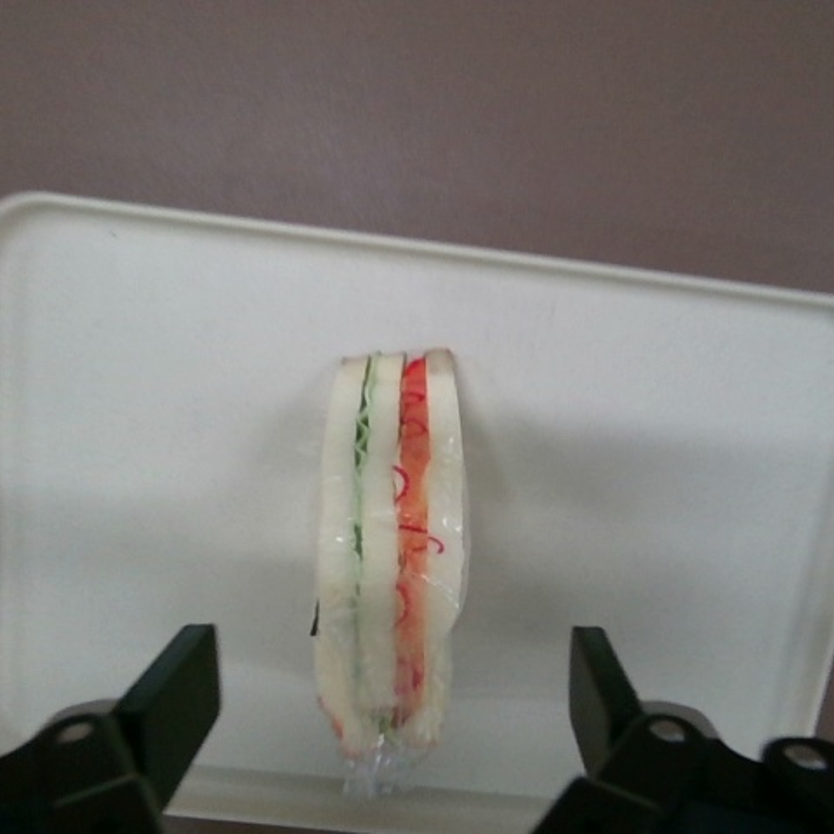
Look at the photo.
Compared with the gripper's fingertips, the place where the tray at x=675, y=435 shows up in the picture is higher.
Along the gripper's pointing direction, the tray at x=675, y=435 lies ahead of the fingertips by 0.127 m.
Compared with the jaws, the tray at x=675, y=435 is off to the right.
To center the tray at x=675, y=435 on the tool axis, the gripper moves 0.108 m right and 0.028 m up.
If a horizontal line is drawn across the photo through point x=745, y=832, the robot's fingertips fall above it.
